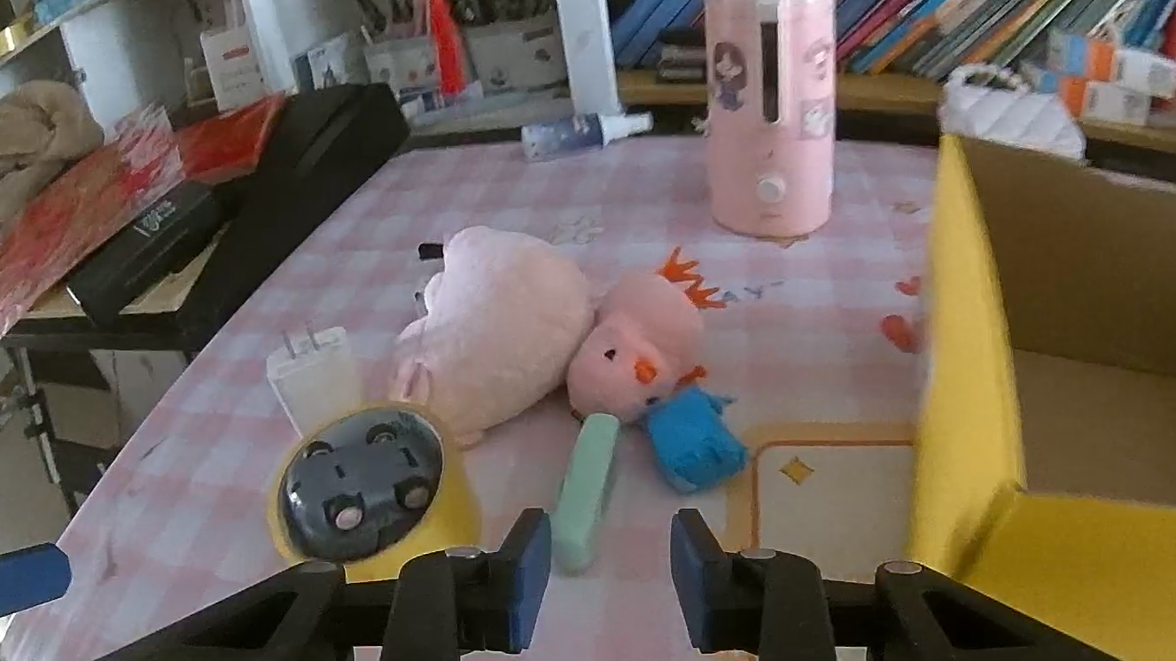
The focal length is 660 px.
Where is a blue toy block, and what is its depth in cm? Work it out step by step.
Position in the image: (694, 446)
Endpoints: (677, 391), (712, 488)
Span in the image = √((712 − 677)² + (488 − 391)²) = 103 px
Physical span ≈ 4.5 cm
Depth = focal length × physical span / span in the image = 660 × 4.5 / 103 = 28.8 cm
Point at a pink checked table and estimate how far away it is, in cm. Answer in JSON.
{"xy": [338, 240], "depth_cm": 51.2}
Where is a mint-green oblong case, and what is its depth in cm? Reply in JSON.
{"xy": [590, 493], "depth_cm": 25.7}
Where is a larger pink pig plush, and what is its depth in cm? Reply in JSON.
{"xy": [497, 329], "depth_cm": 29.0}
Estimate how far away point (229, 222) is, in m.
0.515
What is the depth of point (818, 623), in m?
0.073
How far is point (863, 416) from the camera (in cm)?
30.1
